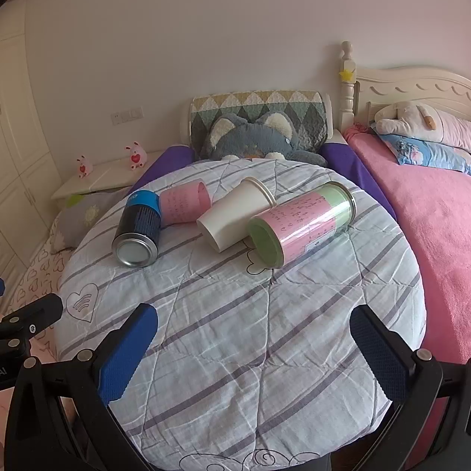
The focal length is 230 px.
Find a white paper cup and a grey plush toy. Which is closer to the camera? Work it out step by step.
White paper cup: at (224, 223), depth: about 28.2 cm
Grey plush toy: at (272, 138), depth: about 91.0 cm
Comparison: 28.2 < 91.0
Closer: white paper cup
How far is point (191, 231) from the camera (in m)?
0.345
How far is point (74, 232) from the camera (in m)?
0.961
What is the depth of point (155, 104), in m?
1.122
